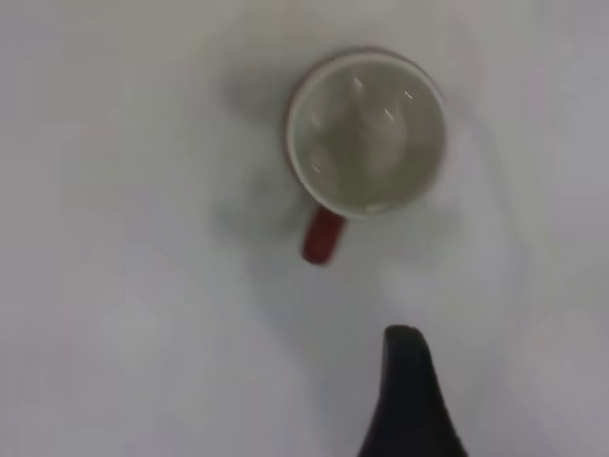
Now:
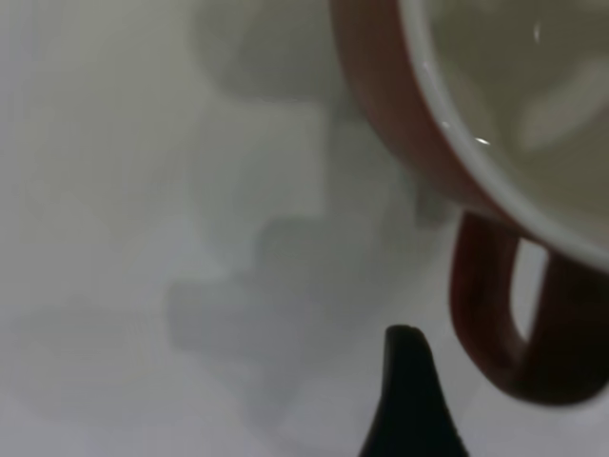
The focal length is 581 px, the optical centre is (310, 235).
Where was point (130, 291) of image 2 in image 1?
[155, 224]
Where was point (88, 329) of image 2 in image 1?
[129, 237]
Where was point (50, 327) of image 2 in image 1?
[111, 231]
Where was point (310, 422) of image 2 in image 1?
[222, 312]
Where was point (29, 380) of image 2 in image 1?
[91, 255]
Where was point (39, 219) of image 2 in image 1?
[125, 179]
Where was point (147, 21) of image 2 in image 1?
[202, 110]
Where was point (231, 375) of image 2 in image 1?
[190, 278]
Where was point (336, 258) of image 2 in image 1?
[255, 233]
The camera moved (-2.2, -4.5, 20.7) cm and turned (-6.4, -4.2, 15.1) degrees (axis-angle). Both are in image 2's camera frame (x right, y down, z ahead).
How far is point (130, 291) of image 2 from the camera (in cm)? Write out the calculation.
Match in image 1: (155, 224)
Lens distortion: small
Without the rotation = (155, 224) rotated by (6.4, 4.2, -15.1) degrees = (193, 195)
Shift in y = 195 − 291 = -96 px
Pixels from centre = 195 − 235 = -40 px
Depth = (focal length × move down − pixels from centre × move ahead) ÷ shift = (581 × (-4.5) − (-40) × 20.7) ÷ (-96) = (-2614.5 − (-828)) ÷ (-96) = -1786.5 ÷ (-96) = 18.6 cm
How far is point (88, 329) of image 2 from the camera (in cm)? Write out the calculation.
Match in image 1: (129, 237)
Lens distortion: small
Without the rotation = (129, 237) rotated by (6.4, 4.2, -15.1) degrees = (172, 214)
Shift in y = 214 − 329 = -115 px
Pixels from centre = 214 − 235 = -21 px
Depth = (focal length × move down − pixels from centre × move ahead) ÷ shift = (581 × (-4.5) − (-21) × 20.7) ÷ (-115) = (-2614.5 − (-434.7)) ÷ (-115) = -2179.8 ÷ (-115) = 19.0 cm
